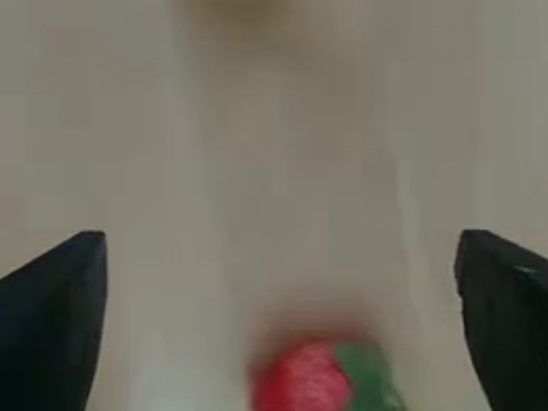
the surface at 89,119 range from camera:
15.6 centimetres.
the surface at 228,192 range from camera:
17.0 centimetres.
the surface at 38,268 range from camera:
8.7 centimetres.
